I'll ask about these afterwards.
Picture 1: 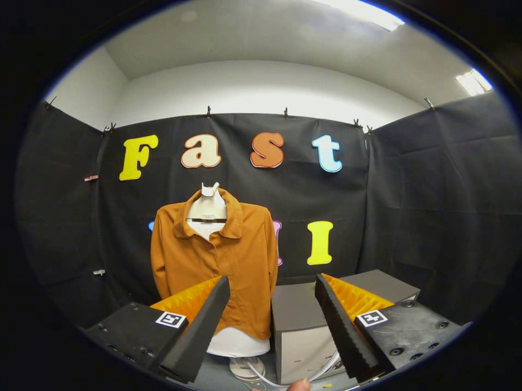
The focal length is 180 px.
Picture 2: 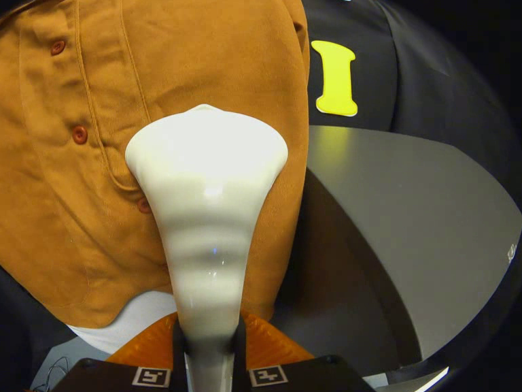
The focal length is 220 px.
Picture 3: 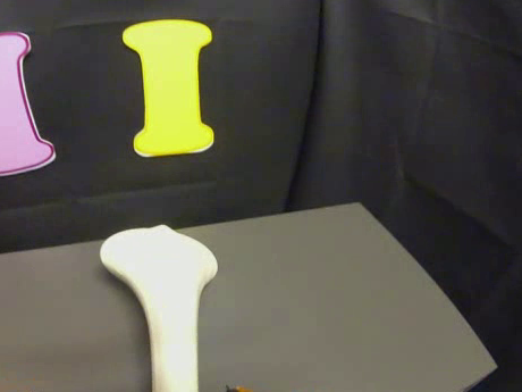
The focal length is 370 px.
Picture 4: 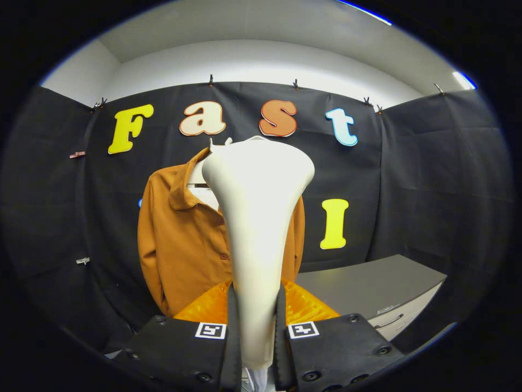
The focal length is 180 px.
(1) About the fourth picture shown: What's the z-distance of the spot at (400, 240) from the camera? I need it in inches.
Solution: 31.4 in
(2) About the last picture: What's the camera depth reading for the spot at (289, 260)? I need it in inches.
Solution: 15.6 in
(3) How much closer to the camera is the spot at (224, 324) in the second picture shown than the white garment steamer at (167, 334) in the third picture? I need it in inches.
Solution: 5.9 in
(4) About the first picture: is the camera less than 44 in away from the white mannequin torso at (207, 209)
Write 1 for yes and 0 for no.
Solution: 1
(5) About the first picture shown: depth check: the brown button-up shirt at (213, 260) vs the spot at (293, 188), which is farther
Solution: the spot at (293, 188)
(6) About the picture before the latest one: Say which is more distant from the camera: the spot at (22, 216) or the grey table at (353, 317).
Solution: the spot at (22, 216)
